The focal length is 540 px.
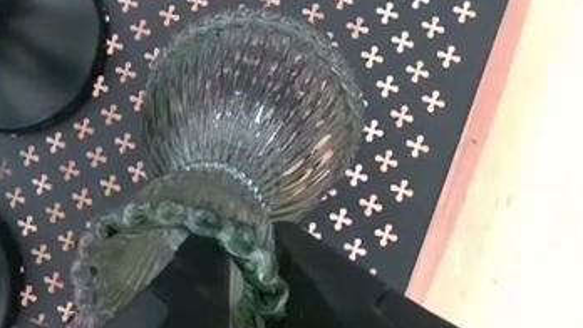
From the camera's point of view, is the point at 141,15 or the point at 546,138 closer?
the point at 141,15

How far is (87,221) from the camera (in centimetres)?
18.6

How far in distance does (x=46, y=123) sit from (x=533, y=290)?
0.932 feet

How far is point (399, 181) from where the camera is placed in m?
0.19

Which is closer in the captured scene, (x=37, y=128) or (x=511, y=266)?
(x=37, y=128)

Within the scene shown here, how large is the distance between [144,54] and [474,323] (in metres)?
0.25

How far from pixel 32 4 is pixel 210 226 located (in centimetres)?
12.2

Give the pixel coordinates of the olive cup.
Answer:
(240, 124)

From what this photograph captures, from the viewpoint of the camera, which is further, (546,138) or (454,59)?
(546,138)

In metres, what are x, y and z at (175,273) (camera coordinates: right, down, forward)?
(-0.017, 0.016, 0.078)

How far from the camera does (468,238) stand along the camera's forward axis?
1.090 ft

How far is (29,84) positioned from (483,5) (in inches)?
6.13

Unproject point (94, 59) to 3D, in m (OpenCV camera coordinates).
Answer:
(-0.068, -0.036, 0.179)

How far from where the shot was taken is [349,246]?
191 mm

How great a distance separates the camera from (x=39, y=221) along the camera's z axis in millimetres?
185

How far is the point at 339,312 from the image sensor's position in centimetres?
7.1

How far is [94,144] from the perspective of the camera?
0.19m

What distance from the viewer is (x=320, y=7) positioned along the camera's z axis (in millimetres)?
191
